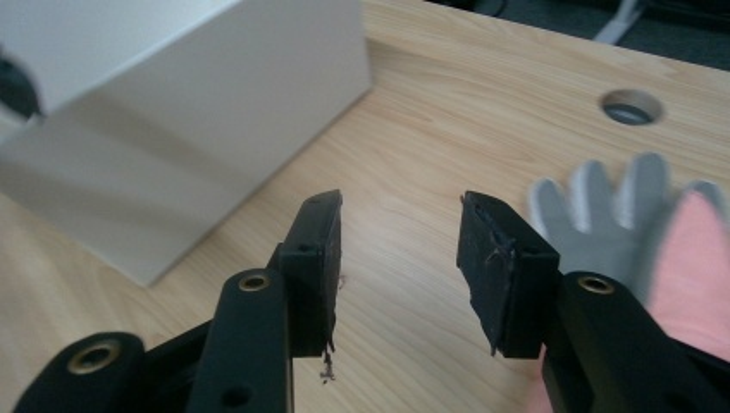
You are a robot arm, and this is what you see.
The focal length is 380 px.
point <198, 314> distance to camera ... 26.7 cm
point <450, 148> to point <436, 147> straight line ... 1.2 cm
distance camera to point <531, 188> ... 26.7 cm
